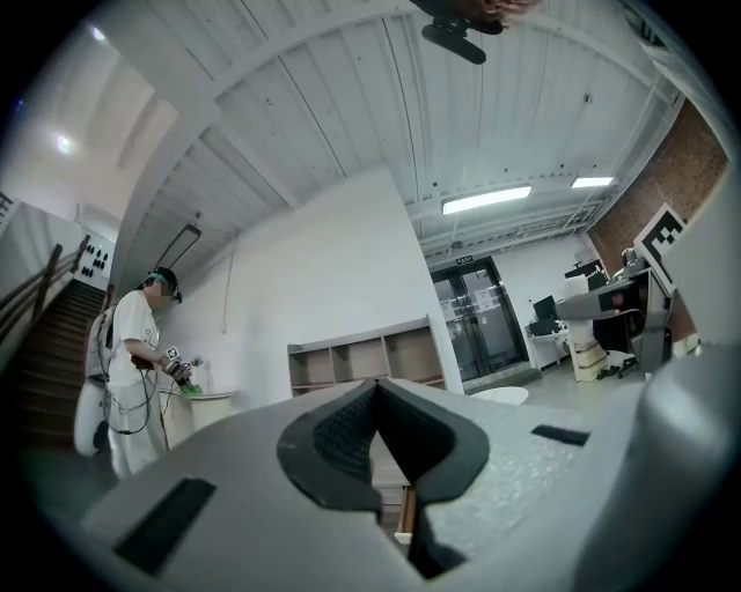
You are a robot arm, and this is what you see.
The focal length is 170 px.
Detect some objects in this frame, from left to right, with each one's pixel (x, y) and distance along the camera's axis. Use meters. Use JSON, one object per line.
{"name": "wooden cubby shelf", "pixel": [409, 350], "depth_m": 0.956}
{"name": "ceiling light", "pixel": [449, 207], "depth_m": 1.693}
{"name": "black glass door", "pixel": [483, 327], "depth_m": 3.195}
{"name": "white round stool", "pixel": [506, 394], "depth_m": 0.981}

